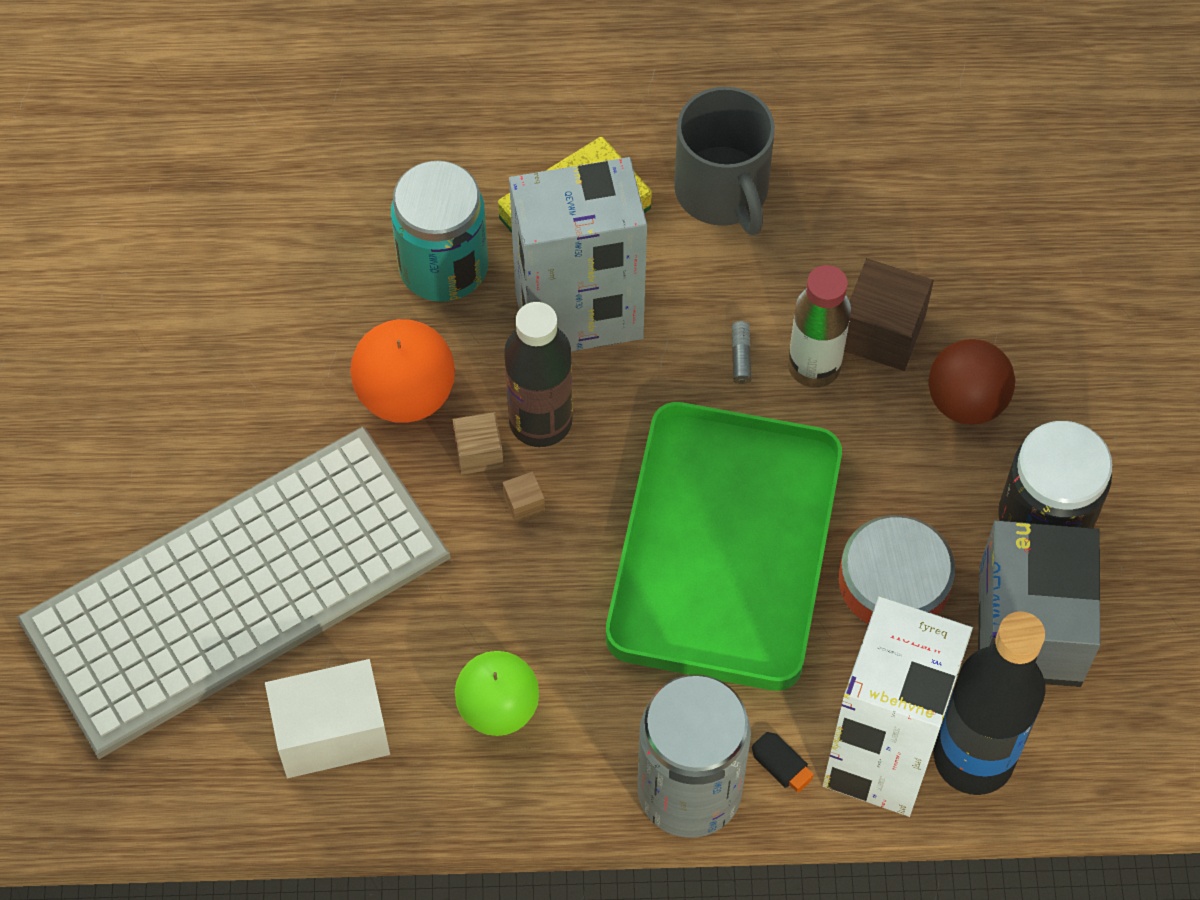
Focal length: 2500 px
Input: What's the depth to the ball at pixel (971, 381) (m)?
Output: about 1.91 meters
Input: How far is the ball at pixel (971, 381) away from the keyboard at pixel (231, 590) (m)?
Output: about 0.58 meters
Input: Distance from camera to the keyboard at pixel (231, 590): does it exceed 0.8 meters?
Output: yes
